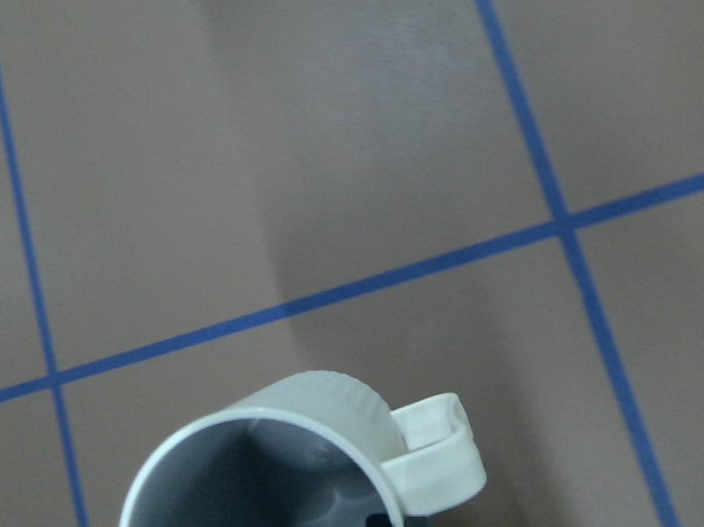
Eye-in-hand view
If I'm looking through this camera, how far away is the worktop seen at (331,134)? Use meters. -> 0.375
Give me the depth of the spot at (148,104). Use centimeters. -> 41.7
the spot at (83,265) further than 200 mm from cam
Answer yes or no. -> yes
